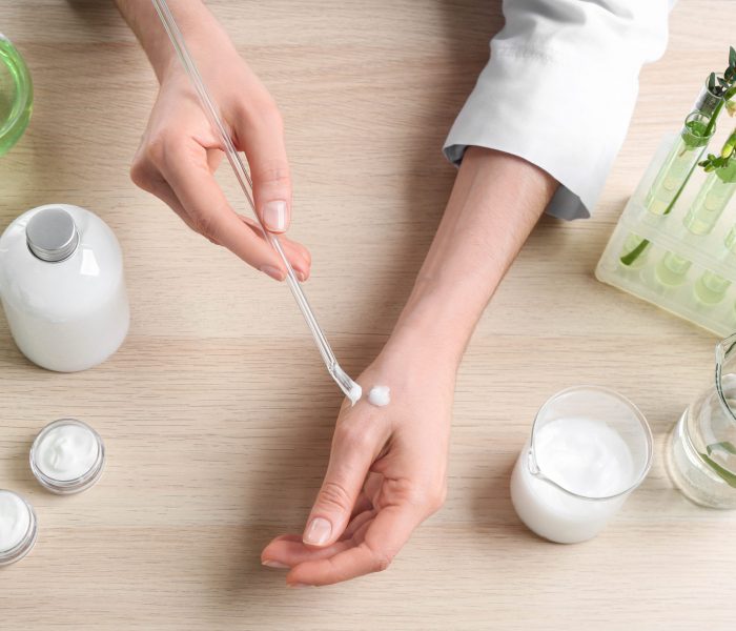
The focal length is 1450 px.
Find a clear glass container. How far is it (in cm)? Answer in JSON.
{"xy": [580, 464], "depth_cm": 88.1}
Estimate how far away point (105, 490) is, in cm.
89.1
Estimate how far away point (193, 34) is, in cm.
95.4
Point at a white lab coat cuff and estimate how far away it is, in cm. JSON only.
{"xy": [551, 118], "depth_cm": 95.2}
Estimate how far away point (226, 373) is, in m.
0.93
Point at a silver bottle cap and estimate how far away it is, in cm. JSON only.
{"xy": [52, 235], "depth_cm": 83.3}
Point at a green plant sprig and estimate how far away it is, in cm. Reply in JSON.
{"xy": [724, 95], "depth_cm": 83.7}
